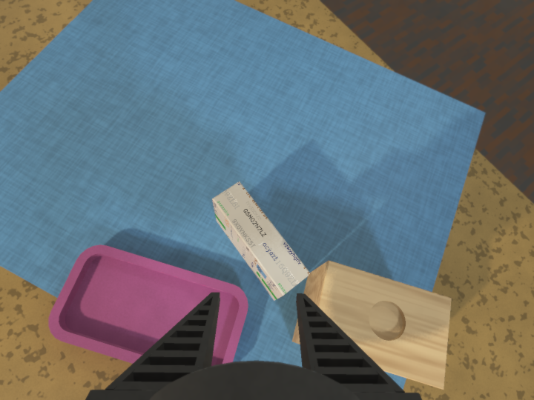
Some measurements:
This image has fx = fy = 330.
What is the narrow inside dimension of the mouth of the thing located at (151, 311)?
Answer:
Roughly 1.9 inches.
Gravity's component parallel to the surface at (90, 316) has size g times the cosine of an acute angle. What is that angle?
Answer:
Roughly 90 deg.
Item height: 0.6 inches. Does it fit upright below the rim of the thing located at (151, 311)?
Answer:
No.
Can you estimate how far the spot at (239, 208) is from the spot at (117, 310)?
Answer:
Roughly 4.1 inches.
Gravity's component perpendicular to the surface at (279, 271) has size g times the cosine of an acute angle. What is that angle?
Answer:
Roughly 0 deg.
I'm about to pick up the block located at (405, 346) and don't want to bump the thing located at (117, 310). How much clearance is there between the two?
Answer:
Roughly 1.4 inches.
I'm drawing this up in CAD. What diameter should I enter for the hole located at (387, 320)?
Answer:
Roughly 0.8 inches.
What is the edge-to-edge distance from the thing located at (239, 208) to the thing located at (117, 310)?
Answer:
Roughly 0.6 inches.
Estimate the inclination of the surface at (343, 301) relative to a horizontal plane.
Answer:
Roughly 0 deg.
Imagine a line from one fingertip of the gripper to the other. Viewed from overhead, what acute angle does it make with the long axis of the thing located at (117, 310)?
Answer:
Roughly 15 deg.
